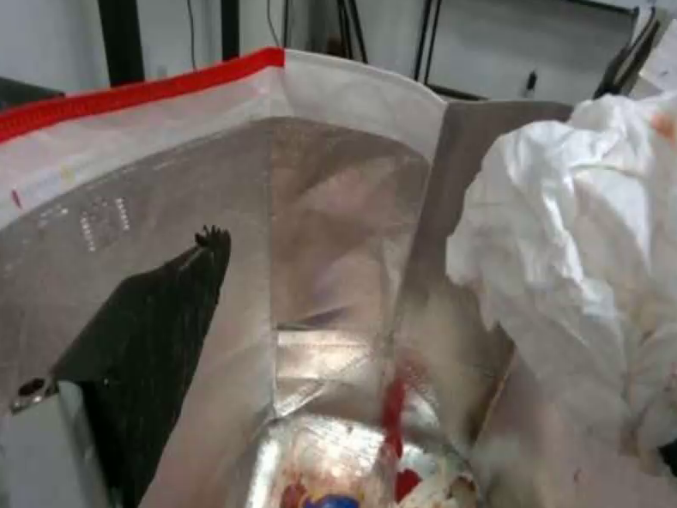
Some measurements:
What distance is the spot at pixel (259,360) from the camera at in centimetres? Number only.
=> 33.4
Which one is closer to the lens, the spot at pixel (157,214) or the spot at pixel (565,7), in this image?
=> spot at pixel (157,214)
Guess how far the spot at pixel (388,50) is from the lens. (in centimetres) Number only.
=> 253.9
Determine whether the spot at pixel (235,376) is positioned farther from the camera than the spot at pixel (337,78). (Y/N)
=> Y
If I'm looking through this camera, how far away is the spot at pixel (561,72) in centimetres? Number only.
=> 251.1
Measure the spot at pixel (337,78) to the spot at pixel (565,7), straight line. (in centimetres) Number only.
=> 270.3
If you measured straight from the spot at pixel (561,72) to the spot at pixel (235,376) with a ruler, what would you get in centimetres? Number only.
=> 281.6
